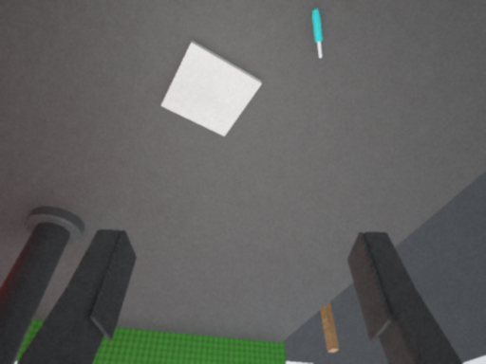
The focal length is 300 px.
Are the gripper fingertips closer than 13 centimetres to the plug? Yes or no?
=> no
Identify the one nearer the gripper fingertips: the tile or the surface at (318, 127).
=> tile
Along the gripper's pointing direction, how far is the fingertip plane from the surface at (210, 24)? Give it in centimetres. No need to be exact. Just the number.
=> 26
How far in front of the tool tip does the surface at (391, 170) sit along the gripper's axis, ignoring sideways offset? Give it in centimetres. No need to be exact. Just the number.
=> 26
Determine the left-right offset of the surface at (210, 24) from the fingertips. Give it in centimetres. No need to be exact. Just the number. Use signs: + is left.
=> 3
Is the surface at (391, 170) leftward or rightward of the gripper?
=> right
